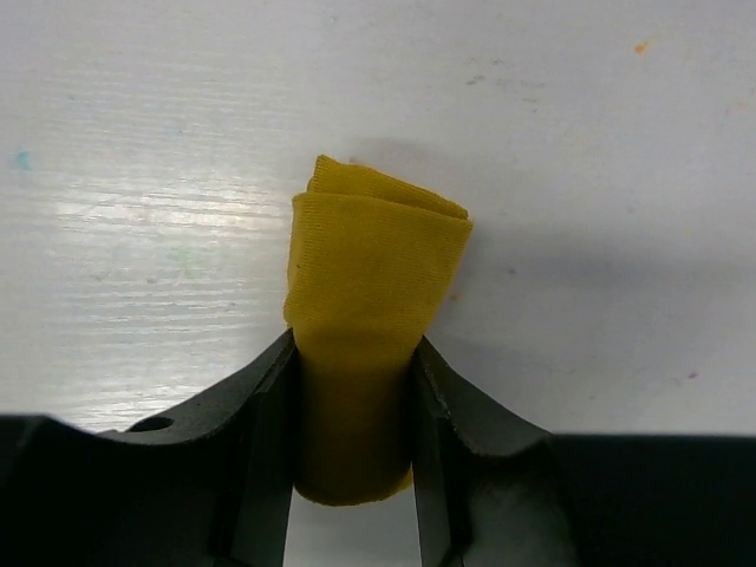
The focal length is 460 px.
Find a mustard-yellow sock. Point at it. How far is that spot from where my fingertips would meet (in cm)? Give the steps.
Where the fingertips would meet: at (357, 341), depth ≈ 14.9 cm
Mustard-yellow sock: at (376, 241), depth ≈ 11.4 cm
Forward = object depth - fingertip depth = 11.4 - 14.9 = -3.5 cm
Right of the fingertips ≈ 0.6 cm
Down from the fingertips ≈ -2.9 cm
Straight-line distance = √(forward² + right² + down²) = √((-3.5)² + 0.6² + (-2.9)²) = 4.6 cm
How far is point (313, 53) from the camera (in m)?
0.15
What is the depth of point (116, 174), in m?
0.15
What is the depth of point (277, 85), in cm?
15.0
